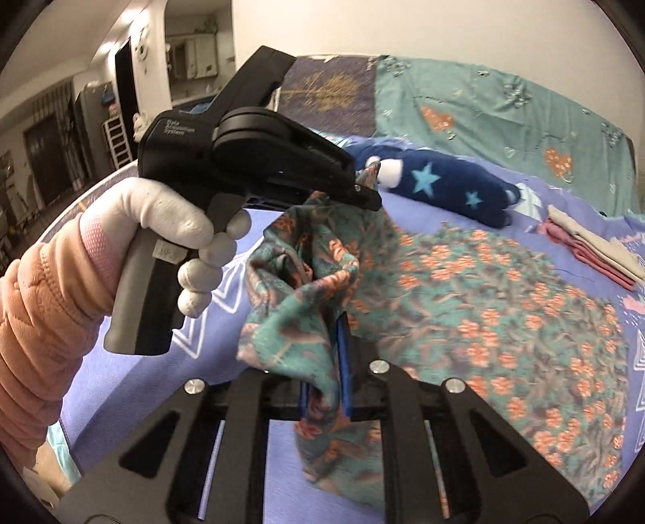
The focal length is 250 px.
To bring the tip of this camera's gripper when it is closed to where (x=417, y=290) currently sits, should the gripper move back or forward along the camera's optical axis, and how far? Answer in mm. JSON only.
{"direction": "forward", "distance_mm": 84}

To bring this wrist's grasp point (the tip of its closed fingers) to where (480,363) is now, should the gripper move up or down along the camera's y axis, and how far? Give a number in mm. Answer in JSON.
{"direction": "down", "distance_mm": 45}

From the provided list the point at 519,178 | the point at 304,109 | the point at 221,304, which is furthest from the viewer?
the point at 304,109

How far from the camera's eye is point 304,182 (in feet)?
0.412

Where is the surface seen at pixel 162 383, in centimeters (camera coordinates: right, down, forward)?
(-14.1, 11.2, 16.2)

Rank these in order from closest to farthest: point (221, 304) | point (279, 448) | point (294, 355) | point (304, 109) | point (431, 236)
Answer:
point (294, 355) < point (279, 448) < point (221, 304) < point (431, 236) < point (304, 109)

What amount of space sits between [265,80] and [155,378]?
0.245 meters

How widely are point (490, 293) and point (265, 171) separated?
0.227m

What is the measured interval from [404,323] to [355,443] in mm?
100

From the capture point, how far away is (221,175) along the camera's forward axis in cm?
10.2

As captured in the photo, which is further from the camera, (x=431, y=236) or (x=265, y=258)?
(x=431, y=236)

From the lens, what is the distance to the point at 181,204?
9.6 cm

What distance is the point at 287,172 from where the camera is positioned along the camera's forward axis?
11.5 cm

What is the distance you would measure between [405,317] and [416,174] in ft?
0.959

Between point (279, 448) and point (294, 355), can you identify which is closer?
point (294, 355)

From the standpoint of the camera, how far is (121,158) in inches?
108.34

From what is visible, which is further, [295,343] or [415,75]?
[415,75]

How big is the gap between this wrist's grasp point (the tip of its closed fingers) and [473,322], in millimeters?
136

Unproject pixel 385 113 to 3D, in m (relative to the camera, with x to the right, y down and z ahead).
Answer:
(0.273, -0.615, 0.922)

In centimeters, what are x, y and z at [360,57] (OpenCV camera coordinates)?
(18.1, -95.8, 91.0)

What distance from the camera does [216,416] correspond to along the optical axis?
62mm

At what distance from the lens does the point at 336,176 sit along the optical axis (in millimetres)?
125

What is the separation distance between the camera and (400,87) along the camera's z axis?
0.871 m

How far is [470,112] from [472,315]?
0.978 m

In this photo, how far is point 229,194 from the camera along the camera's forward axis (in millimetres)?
121

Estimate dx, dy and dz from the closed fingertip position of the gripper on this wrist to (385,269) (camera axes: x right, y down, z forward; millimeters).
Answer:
(59, -22, 105)

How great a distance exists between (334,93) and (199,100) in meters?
2.460
